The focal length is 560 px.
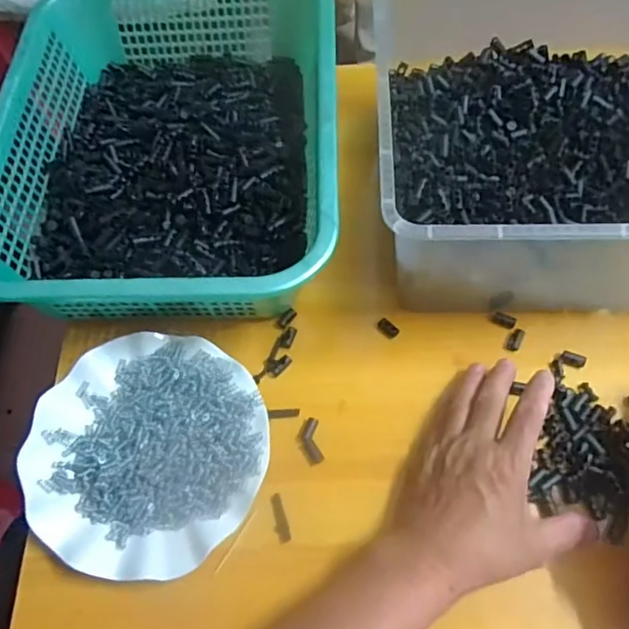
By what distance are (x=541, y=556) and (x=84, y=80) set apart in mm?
628

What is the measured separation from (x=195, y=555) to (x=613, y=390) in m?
0.346

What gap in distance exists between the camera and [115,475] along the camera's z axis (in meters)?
0.397

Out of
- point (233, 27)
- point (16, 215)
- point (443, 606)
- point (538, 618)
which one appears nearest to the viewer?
point (443, 606)

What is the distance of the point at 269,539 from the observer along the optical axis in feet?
1.337

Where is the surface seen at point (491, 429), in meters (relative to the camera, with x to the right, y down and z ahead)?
(0.124, 0.081, 0.397)

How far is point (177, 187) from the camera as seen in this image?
0.493 m

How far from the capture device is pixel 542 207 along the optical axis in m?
0.501

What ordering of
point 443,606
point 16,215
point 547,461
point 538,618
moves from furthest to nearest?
point 16,215
point 547,461
point 538,618
point 443,606

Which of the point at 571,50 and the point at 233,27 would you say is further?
the point at 233,27

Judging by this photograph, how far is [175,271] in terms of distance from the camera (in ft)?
1.483

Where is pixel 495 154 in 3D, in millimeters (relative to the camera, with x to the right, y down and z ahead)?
(157, -139, 497)

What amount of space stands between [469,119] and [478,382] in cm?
24.3

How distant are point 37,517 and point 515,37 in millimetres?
589

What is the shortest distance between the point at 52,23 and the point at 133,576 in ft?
1.741

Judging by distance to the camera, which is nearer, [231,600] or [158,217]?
[231,600]

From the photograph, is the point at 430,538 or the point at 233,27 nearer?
the point at 430,538

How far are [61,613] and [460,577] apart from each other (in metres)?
0.274

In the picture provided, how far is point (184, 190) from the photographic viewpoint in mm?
492

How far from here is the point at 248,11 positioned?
2.001ft

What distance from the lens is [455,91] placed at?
0.533 meters

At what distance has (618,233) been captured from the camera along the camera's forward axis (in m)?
0.363

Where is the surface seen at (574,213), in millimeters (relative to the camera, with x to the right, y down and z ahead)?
(230, -89, 507)
